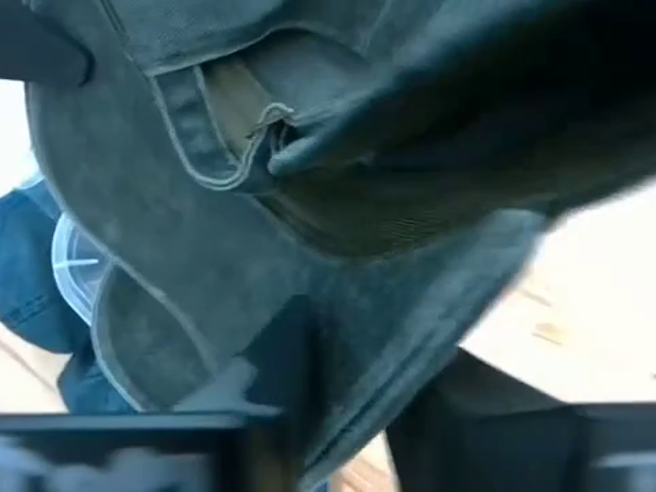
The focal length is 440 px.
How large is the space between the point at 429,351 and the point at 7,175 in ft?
1.846

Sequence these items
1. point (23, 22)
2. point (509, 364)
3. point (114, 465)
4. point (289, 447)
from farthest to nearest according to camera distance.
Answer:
point (509, 364) → point (23, 22) → point (289, 447) → point (114, 465)

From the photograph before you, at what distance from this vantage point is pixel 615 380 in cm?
27.2

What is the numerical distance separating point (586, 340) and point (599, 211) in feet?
0.260

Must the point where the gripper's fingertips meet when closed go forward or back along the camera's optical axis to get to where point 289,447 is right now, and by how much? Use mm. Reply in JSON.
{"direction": "back", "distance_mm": 51}

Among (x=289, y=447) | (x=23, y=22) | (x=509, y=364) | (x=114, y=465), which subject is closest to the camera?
(x=114, y=465)

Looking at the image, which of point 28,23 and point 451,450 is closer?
point 451,450

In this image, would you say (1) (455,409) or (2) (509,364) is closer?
(1) (455,409)

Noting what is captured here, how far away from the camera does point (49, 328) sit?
36.0 centimetres

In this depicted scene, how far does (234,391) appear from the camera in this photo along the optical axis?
0.062 meters

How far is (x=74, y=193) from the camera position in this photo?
0.499 feet

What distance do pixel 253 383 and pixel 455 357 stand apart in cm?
3.3

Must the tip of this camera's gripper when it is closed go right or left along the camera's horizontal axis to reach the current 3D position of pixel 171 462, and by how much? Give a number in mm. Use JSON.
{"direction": "left", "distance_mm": 17}

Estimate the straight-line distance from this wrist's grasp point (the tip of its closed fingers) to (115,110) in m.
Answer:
0.107

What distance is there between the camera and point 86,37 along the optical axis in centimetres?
14.3

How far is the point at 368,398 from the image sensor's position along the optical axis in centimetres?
7.5

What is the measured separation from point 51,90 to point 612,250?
0.300 metres

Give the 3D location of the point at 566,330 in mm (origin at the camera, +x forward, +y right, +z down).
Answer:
(282, 147, 52)

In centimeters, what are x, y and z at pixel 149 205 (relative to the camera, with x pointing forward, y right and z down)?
(15.0, -6.1, -1.4)

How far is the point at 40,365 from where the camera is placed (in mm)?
454

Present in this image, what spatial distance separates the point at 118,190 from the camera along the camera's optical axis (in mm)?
151

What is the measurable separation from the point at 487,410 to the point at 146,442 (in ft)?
0.139

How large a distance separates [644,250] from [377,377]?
26.2 centimetres

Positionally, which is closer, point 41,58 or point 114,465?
point 114,465

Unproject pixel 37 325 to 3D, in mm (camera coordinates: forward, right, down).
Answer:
(358, -243, 67)

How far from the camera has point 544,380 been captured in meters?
0.286

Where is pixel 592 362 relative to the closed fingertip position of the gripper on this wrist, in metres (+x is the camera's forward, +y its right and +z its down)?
(0.167, 0.156, 0.052)
